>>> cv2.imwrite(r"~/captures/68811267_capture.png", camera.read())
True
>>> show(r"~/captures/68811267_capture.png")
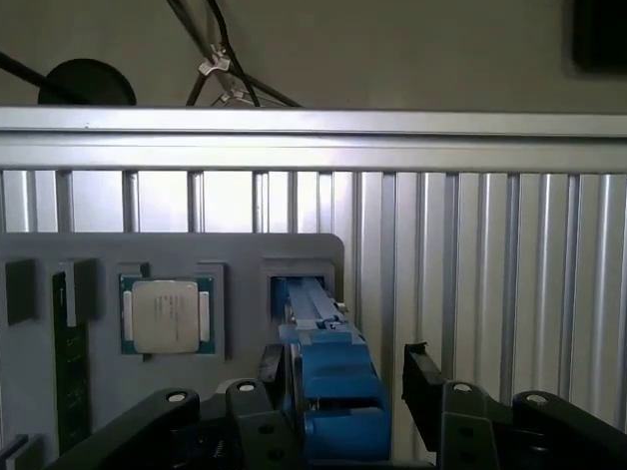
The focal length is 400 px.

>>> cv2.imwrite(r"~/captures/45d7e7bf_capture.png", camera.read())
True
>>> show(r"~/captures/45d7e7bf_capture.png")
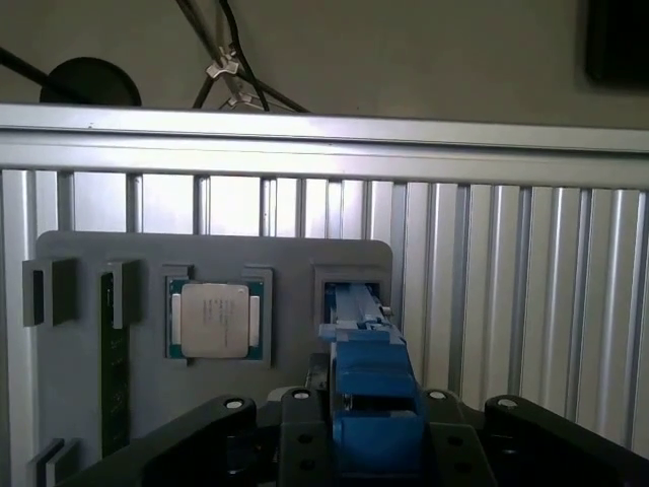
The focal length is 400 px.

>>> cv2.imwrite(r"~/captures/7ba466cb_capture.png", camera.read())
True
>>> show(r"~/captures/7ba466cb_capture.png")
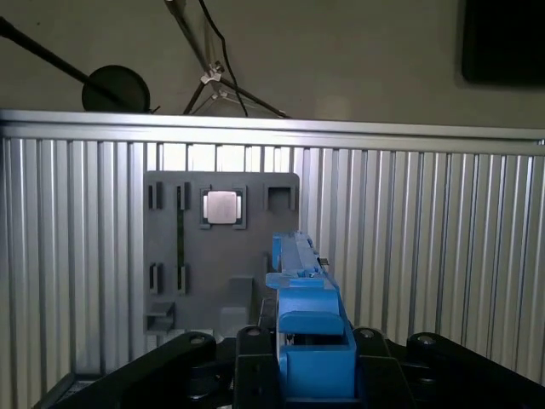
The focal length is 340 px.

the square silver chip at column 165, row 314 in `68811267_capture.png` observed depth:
0.227 m
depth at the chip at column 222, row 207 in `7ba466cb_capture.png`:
0.443 m
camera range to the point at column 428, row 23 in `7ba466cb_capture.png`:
1.305 m
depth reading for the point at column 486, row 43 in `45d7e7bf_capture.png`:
1.093 m
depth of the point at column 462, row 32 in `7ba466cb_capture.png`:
1.309 m
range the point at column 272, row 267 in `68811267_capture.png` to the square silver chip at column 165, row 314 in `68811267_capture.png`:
0.067 m
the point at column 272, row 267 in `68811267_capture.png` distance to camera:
0.233 m
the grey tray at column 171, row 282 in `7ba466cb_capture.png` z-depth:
0.454 m
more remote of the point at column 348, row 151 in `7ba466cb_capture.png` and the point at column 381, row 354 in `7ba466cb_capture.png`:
the point at column 348, row 151 in `7ba466cb_capture.png`
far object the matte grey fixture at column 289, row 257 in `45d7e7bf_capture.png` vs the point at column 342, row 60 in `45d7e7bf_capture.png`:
the point at column 342, row 60 in `45d7e7bf_capture.png`
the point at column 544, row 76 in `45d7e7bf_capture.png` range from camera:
1.101 m
